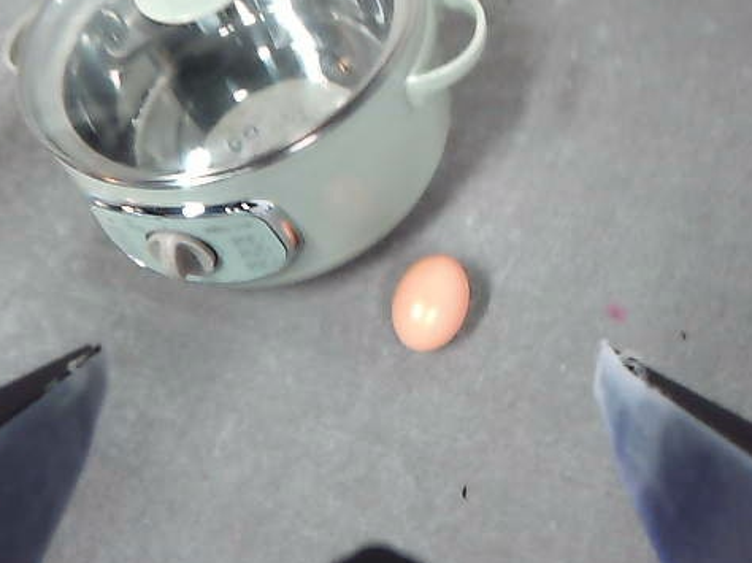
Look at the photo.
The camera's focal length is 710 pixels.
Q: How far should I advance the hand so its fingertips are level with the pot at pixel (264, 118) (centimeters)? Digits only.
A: 38.9
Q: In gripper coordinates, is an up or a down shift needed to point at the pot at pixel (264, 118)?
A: down
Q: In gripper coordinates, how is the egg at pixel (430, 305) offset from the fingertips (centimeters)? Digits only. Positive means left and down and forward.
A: [-3.6, 11.3, 24.0]
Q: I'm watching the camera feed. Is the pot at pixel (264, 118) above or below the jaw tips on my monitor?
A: Above
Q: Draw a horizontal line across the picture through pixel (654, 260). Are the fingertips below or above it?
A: Below
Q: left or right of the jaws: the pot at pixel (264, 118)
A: left
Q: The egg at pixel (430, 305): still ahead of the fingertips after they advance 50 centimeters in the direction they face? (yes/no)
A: No
